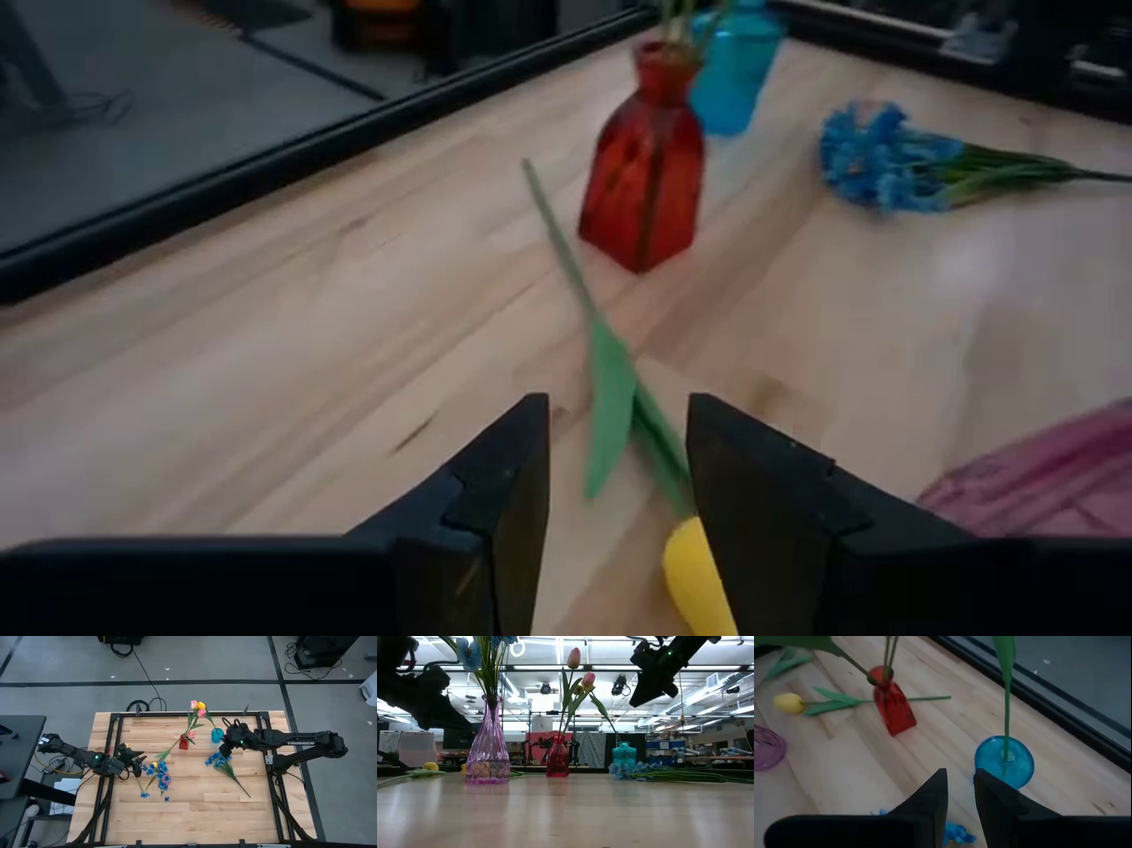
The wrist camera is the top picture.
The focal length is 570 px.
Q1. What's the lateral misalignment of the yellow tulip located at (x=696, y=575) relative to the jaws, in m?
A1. right 0.03 m

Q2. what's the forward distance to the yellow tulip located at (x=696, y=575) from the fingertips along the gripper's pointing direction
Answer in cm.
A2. 4 cm

